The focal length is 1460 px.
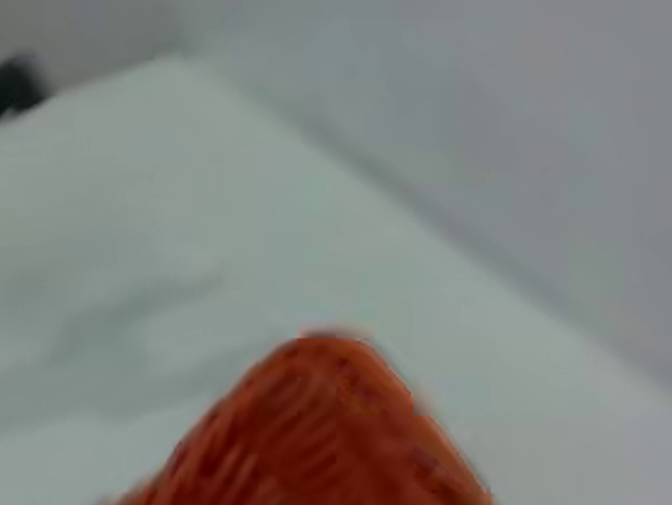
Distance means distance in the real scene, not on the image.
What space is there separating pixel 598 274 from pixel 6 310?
285 mm

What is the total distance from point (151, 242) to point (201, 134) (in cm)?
11.0

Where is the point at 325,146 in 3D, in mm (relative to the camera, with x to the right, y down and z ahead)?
(-6, -57, 783)

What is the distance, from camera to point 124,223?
74.9 cm

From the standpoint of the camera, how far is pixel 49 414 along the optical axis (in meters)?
0.621

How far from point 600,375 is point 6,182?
37.9 cm

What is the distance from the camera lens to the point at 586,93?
0.546m

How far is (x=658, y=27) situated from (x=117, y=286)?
309mm

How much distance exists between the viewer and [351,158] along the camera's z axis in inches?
29.98

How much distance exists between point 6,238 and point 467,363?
27.9 cm

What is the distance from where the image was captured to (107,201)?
0.772 meters

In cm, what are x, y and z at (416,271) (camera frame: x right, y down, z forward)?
(3.7, 0.9, 66.6)

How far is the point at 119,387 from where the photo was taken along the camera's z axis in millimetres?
628

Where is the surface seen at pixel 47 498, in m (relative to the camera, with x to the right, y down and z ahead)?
(-0.114, 0.098, 0.573)

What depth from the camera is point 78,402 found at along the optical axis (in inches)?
24.60

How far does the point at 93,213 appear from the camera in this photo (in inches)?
30.10

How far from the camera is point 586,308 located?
0.606 meters

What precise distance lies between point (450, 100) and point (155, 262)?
17.0 centimetres
